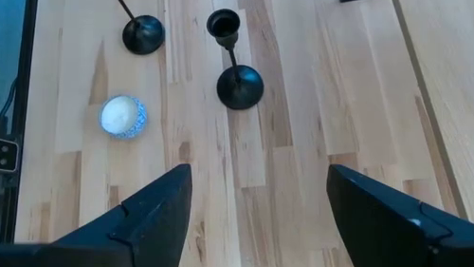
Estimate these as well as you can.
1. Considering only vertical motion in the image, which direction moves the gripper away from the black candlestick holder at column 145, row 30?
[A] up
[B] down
[B]
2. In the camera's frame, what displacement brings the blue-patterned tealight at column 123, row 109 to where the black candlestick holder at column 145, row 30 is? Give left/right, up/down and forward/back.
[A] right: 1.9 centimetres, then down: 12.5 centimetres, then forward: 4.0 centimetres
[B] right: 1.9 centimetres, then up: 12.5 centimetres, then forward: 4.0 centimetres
[B]
